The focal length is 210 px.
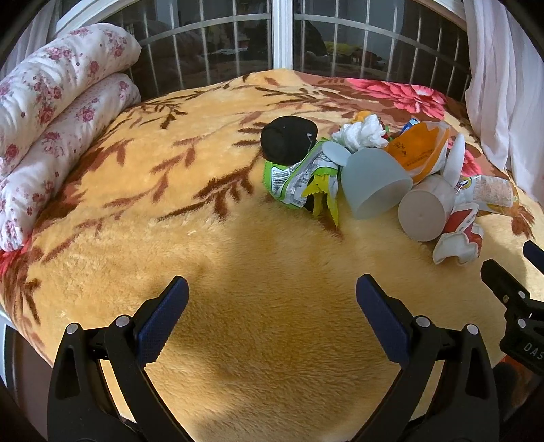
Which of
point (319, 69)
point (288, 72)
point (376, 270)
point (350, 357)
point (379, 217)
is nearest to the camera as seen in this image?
point (350, 357)

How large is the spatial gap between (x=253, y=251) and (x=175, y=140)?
229 mm

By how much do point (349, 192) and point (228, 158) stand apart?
0.151 meters

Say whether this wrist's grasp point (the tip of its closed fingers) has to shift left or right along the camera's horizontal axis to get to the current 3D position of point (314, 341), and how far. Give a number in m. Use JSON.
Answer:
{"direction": "right", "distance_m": 0.024}

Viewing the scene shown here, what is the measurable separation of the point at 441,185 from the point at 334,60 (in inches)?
26.05

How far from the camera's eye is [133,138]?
0.287 meters

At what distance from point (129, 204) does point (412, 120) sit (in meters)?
0.412

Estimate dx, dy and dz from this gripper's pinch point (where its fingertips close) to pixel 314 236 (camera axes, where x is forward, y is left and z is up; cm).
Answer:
(3.1, -3.2, 2.3)

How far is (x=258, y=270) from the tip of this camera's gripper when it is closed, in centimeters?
1.5

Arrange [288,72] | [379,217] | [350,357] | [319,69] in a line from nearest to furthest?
[350,357] → [379,217] → [288,72] → [319,69]

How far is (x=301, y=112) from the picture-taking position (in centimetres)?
34.1

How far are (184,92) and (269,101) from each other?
0.283m

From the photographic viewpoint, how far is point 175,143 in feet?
0.879

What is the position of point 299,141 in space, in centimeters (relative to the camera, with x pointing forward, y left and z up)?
(21.1, -2.7, 8.4)

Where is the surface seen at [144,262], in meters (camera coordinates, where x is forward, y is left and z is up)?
(0.139, 0.101, -0.033)

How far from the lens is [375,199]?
151mm

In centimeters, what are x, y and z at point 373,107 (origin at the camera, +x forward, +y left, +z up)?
(39.0, -22.8, 25.9)

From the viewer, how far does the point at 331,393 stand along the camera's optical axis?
85 millimetres

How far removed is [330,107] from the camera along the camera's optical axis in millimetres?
366

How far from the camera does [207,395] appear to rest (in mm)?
84

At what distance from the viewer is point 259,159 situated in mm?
245

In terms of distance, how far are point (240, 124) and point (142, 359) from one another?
0.321m

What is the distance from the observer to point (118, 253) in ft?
0.469

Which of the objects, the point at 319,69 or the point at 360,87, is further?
the point at 319,69

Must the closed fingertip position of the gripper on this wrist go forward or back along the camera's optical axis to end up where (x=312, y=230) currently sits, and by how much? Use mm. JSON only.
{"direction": "forward", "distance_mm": 36}

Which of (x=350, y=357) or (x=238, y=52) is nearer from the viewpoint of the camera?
(x=350, y=357)

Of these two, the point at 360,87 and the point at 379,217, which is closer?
the point at 379,217
